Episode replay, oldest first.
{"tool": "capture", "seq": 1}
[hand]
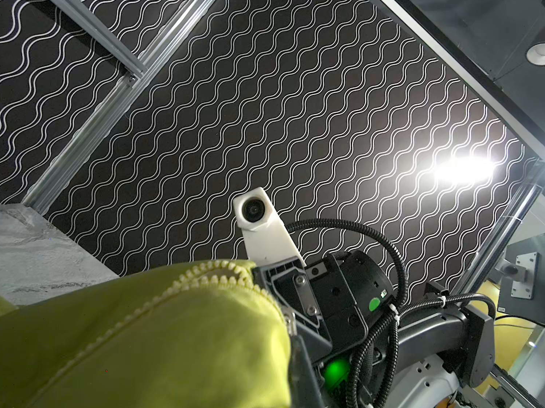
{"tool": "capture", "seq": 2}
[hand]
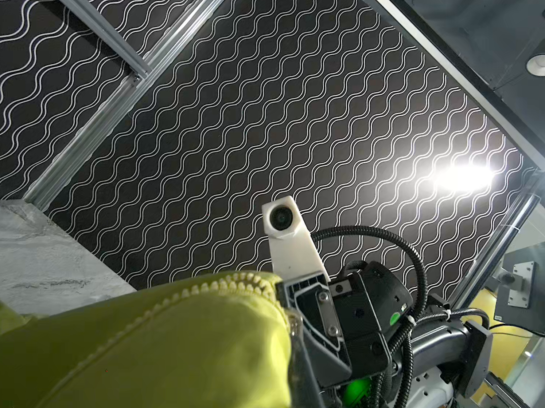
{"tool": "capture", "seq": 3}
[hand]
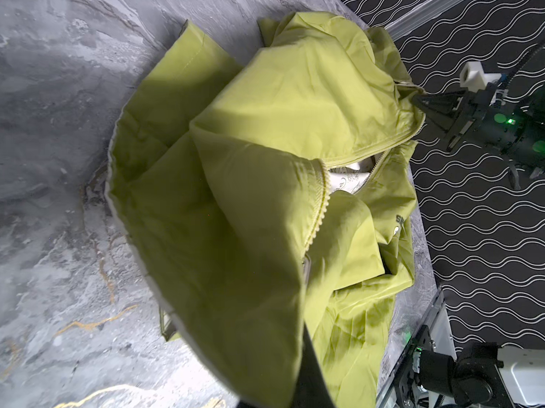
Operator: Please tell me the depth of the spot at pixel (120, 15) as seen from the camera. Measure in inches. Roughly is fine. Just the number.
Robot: 8
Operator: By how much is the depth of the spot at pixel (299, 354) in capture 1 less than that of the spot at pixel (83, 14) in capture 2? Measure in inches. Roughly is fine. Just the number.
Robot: 12
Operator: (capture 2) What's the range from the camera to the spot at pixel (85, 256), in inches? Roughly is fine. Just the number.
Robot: 22
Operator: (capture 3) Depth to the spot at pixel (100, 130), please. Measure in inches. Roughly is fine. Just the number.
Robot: 7
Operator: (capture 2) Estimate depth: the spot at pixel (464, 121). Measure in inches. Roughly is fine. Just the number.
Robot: 23
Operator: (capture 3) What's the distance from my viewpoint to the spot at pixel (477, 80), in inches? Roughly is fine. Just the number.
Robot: 14
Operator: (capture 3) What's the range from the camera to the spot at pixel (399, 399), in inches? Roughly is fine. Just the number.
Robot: 17
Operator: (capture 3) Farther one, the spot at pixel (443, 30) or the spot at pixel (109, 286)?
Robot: spot at pixel (443, 30)
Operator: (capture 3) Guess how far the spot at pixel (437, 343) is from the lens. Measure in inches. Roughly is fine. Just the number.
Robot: 23
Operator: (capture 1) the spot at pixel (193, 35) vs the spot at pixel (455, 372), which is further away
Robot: spot at pixel (193, 35)
